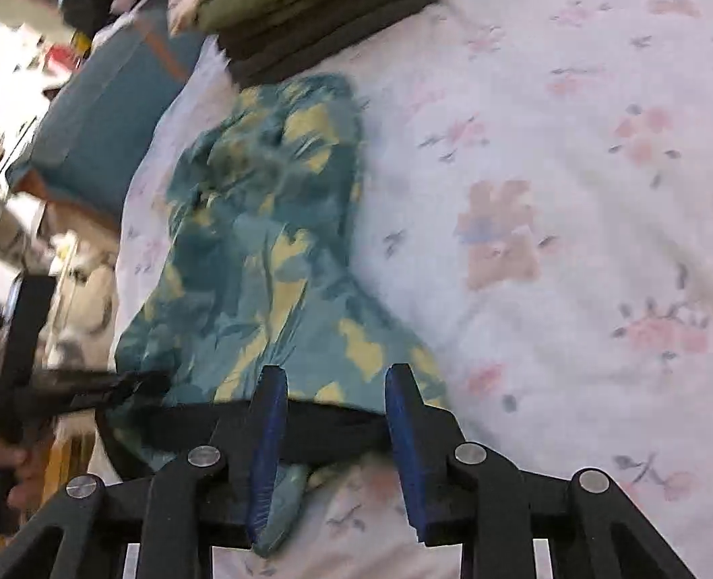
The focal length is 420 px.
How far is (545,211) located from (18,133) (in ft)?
10.358

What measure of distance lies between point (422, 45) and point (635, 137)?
0.764 ft

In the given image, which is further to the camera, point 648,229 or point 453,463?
point 648,229

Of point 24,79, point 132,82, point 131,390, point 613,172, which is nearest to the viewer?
point 613,172

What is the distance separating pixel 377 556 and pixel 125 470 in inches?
9.43

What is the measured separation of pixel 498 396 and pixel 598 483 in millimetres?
126

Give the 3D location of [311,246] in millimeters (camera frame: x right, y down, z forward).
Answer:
(-29, -27, 261)

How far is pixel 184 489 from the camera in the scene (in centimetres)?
6.7

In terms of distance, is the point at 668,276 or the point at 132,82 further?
the point at 132,82

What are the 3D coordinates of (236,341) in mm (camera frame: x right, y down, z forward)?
(-87, 38, 292)

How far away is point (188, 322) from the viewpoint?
1.054 ft

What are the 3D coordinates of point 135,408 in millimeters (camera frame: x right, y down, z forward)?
(-174, 96, 286)

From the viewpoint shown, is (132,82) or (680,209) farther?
(132,82)

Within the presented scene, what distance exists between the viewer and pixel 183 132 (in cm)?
55.0

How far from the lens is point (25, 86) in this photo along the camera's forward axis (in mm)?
1907

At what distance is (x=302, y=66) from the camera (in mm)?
442

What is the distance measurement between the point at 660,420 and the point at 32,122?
3234mm

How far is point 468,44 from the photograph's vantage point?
12.15 inches

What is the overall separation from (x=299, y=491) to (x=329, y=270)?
0.425 ft

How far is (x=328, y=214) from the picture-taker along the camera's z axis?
0.290m

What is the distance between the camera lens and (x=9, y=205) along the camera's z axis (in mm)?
1906

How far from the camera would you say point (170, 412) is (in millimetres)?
280

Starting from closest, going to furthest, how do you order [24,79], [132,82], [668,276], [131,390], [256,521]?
[256,521]
[668,276]
[131,390]
[132,82]
[24,79]
